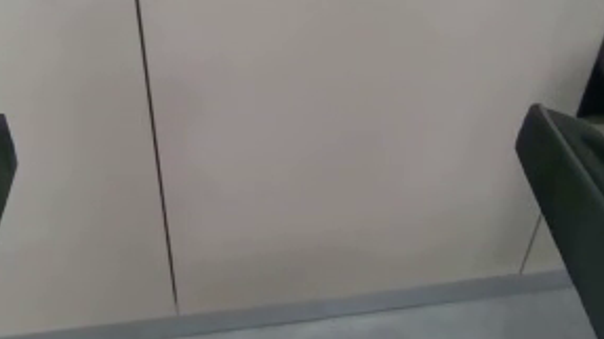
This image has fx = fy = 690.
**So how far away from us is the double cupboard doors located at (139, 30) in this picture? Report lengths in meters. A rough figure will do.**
0.52

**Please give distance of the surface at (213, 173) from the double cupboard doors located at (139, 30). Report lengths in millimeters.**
164

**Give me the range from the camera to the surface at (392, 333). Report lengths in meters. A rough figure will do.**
0.90

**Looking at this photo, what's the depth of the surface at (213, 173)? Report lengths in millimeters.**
635

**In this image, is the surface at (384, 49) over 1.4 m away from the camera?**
no

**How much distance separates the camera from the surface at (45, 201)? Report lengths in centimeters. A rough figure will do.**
61

